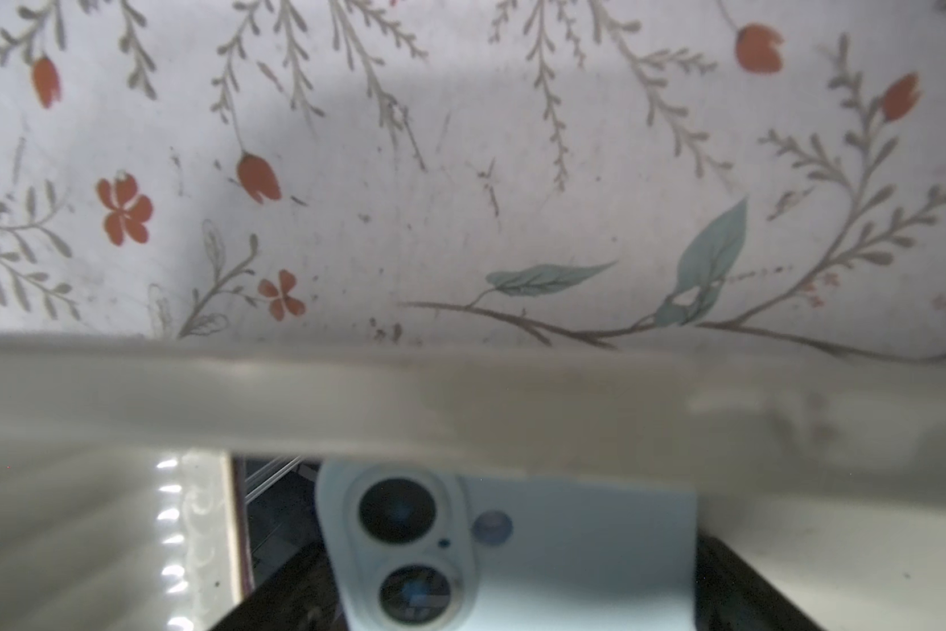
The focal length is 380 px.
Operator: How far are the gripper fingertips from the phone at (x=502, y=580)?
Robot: Approx. 1.9 cm.
